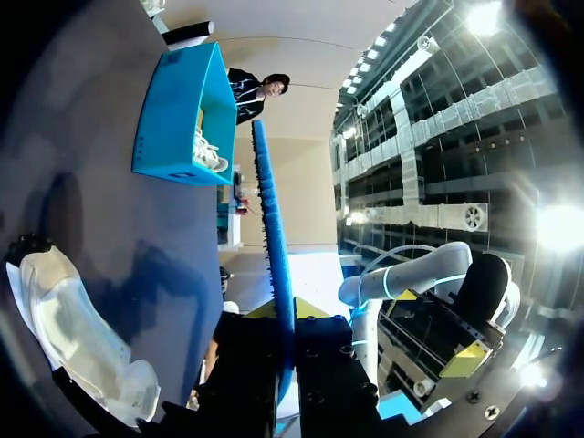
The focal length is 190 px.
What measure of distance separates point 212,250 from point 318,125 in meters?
2.299

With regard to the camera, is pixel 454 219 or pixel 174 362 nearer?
pixel 174 362

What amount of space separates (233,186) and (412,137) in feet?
15.084

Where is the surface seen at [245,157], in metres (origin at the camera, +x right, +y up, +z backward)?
(-0.584, 0.880, -2.415)

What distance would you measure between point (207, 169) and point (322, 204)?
2.206 m

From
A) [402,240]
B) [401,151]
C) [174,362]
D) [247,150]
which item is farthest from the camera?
[402,240]

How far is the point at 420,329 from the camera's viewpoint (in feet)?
12.356

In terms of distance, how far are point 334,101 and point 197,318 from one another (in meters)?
2.626

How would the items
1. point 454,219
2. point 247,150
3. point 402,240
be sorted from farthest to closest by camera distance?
point 402,240
point 454,219
point 247,150

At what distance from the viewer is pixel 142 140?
0.864ft

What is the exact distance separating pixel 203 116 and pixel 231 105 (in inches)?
4.75

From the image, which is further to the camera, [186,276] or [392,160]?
[392,160]

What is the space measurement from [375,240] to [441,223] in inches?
103.00

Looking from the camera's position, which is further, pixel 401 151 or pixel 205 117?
pixel 401 151

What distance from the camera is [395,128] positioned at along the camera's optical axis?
4.493m

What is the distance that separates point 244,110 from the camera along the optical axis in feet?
4.778

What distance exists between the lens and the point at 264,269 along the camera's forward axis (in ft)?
7.121

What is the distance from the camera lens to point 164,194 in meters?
0.414

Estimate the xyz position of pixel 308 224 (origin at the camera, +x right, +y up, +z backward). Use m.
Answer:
(0.239, -0.004, -2.433)

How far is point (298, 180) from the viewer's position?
8.155 feet

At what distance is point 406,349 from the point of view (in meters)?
4.006

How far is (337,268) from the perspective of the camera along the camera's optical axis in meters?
2.062

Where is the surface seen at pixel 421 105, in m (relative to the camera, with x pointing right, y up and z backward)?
(3.316, 2.992, -3.338)
